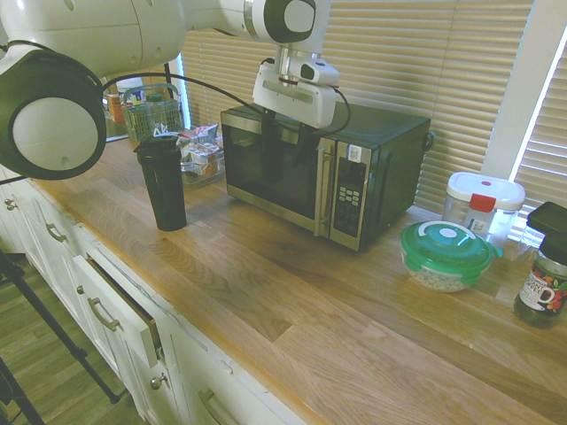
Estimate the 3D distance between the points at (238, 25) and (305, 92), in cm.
16.1
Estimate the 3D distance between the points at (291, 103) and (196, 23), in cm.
21.6
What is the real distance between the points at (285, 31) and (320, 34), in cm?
10.4
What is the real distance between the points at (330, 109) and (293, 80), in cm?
9.0
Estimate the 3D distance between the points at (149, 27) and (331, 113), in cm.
35.4
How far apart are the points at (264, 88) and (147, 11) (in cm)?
36.4
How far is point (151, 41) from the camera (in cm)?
39.5
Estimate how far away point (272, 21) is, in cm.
52.9
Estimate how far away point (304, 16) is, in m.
0.552
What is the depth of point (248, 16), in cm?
54.6
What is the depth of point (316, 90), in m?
0.617
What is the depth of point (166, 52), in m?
0.421
